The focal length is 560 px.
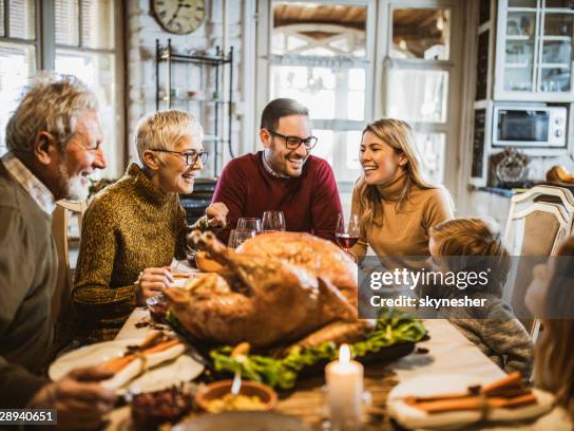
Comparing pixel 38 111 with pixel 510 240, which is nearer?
pixel 38 111

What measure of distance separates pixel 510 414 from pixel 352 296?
0.39 m

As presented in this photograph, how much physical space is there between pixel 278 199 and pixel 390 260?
0.67m

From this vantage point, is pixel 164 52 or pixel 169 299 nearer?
pixel 169 299

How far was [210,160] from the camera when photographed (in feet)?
15.5

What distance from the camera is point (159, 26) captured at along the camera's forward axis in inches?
179

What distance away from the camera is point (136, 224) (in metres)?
1.99

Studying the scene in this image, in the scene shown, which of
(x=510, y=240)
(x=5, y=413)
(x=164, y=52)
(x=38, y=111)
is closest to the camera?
(x=5, y=413)

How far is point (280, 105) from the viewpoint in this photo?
2.70 meters

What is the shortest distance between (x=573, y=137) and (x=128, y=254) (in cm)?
424

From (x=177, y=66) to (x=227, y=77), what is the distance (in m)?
0.42

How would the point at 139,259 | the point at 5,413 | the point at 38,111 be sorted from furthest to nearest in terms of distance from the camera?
1. the point at 139,259
2. the point at 38,111
3. the point at 5,413

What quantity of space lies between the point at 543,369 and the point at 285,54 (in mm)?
4187

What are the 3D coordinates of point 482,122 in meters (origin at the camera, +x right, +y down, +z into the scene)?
(1.69, -0.80, 4.76)

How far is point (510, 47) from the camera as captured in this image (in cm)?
463

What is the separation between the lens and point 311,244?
4.10 feet

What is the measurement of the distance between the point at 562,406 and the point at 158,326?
3.14 feet

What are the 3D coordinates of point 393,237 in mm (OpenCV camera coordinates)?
(471, 96, 2463)

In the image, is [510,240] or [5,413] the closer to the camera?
[5,413]

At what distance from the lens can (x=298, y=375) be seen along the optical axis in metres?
1.09

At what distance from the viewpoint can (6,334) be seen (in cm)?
127

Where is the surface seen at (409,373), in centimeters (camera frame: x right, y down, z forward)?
(26, 33, 117)

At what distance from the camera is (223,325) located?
43.5 inches
